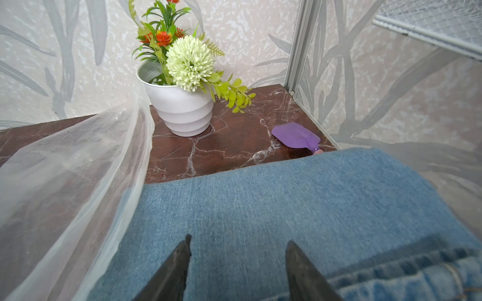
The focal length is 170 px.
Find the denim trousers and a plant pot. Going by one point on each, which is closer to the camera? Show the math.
Denim trousers: pixel (364, 214), depth ≈ 11.8 cm
Plant pot: pixel (183, 108), depth ≈ 28.1 cm
Compare the depths: 11.8 < 28.1
Answer: denim trousers
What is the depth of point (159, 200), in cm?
14.2
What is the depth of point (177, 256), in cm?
7.7
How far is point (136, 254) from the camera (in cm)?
11.0
